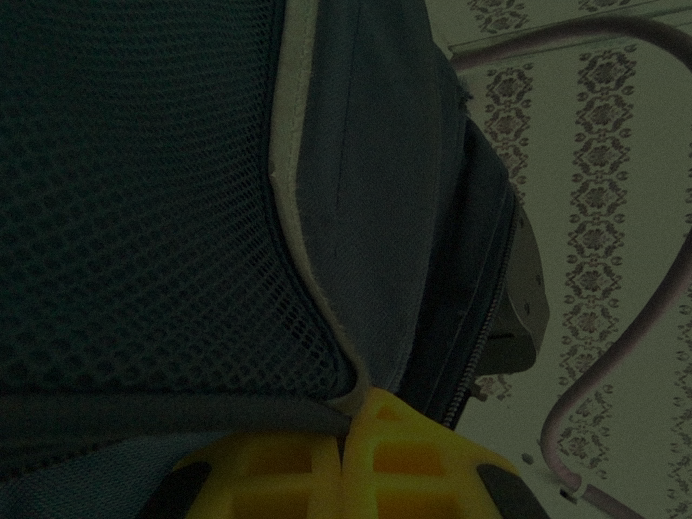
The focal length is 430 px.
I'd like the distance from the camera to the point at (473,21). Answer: ~24.6 inches
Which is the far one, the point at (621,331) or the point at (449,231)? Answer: the point at (621,331)
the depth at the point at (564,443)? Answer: ~23.9 inches
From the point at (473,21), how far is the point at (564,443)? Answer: ~24.9 inches
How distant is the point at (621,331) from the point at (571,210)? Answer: ~7.2 inches
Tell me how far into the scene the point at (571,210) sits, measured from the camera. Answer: ~24.4 inches
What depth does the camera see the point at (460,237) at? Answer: ~6.0 inches
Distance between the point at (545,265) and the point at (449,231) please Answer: ~21.7 inches
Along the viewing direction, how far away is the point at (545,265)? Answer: ~25.0 inches
